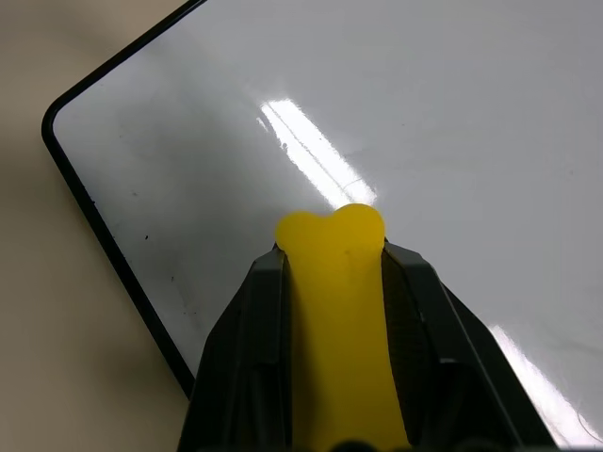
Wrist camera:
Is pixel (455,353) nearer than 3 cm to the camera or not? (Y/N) N
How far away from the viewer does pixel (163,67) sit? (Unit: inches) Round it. 5
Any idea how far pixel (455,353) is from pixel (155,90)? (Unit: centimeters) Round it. 13
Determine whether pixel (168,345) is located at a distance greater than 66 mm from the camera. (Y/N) Y
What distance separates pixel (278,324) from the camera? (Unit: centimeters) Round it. 7
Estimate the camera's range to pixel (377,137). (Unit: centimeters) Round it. 13
